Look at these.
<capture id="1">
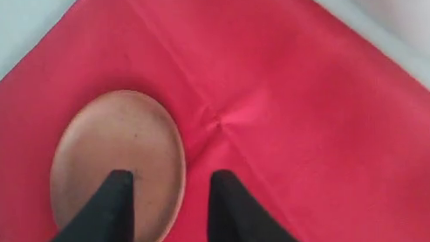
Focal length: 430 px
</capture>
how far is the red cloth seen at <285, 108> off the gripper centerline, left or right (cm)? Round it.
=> 9 centimetres right.
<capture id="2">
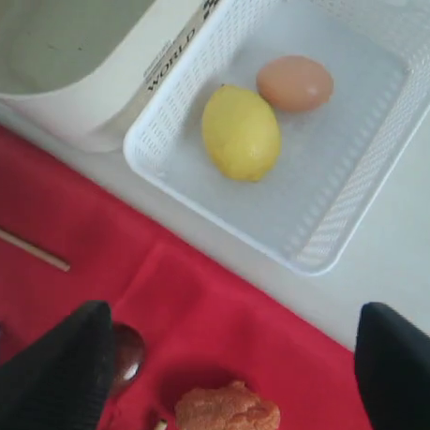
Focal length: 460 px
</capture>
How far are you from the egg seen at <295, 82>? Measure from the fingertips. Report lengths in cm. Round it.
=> Approximately 25 centimetres.
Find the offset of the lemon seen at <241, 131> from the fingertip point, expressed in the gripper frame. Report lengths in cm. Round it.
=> 1 centimetre right; 1 centimetre up; 21 centimetres forward.
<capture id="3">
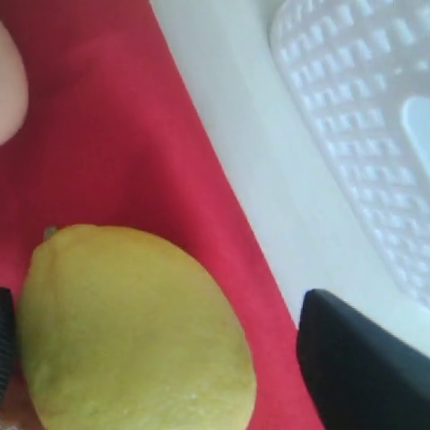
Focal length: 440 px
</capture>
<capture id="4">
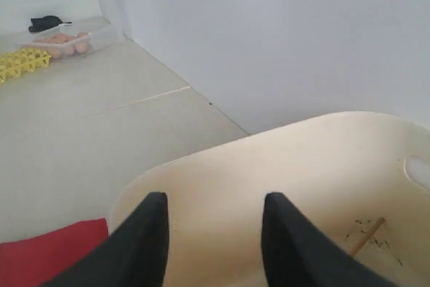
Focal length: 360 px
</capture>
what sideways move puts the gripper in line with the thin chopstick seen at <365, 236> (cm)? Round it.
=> 15 centimetres right.
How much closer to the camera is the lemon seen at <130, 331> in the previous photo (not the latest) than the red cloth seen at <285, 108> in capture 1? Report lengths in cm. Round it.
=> 22 centimetres.
